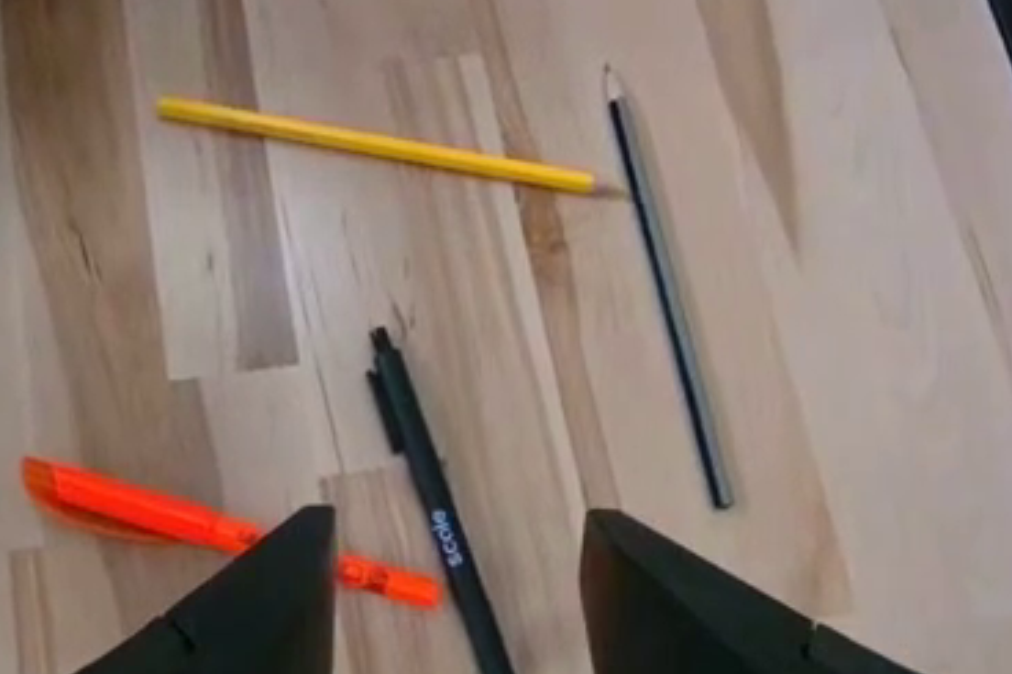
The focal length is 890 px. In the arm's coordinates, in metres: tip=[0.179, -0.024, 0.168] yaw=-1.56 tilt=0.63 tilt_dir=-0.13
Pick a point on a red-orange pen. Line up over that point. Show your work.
Red-orange pen: pixel (108, 504)
Going straight down, the gripper lands at: (366, 613)
Error right in the picture ≈ -0.083 m
Error up in the picture ≈ 0.033 m
Picture right, in the arm's axes = (cos(yaw), sin(yaw)) = (cos(-1.56), sin(-1.56)) = (0.011, -1.000)
Picture up, in the arm's axes = (-sin(yaw), cos(yaw)) = (1.000, 0.011)
Move = error right * picture right + error up * picture up = -0.083 * (0.011, -1.000) + 0.033 * (1.000, 0.011) = (0.032, 0.083) m
Target = tip + move = (0.179, -0.024) + (0.032, 0.083) = (0.211, 0.059) m
Length of the move = sqrt(0.032^2 + 0.083^2) = 0.089 m
Already lined up (within 0.02 m)? 0.089 >= 0.02, so no
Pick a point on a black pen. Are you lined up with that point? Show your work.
Black pen: pixel (391, 381)
Going straight down, the gripper lands at: (366, 613)
Error right in the picture ≈ 0.007 m
Error up in the picture ≈ 0.077 m
Picture right, in the arm's axes = (cos(yaw), sin(yaw)) = (cos(-1.56), sin(-1.56)) = (0.011, -1.000)
Picture up, in the arm's axes = (-sin(yaw), cos(yaw)) = (1.000, 0.011)
Move = error right * picture right + error up * picture up = 0.007 * (0.011, -1.000) + 0.077 * (1.000, 0.011) = (0.077, -0.006) m
Target = tip + move = (0.179, -0.024) + (0.077, -0.006) = (0.256, -0.030) m
Length of the move = sqrt(0.077^2 + (-0.006)^2) = 0.077 m
Lined up (within 0.02 m)? 0.077 >= 0.02, so no
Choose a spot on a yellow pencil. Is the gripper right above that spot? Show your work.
Yellow pencil: pixel (177, 111)
Going straight down, the gripper lands at: (366, 613)
Error right in the picture ≈ -0.071 m
Error up in the picture ≈ 0.174 m
Picture right, in the arm's axes = (cos(yaw), sin(yaw)) = (cos(-1.56), sin(-1.56)) = (0.011, -1.000)
Picture up, in the arm's axes = (-sin(yaw), cos(yaw)) = (1.000, 0.011)
Move = error right * picture right + error up * picture up = -0.071 * (0.011, -1.000) + 0.174 * (1.000, 0.011) = (0.173, 0.073) m
Target = tip + move = (0.179, -0.024) + (0.173, 0.073) = (0.352, 0.049) m
Length of the move = sqrt(0.173^2 + 0.073^2) = 0.188 m
Lined up (within 0.02 m)? 0.188 >= 0.02, so no
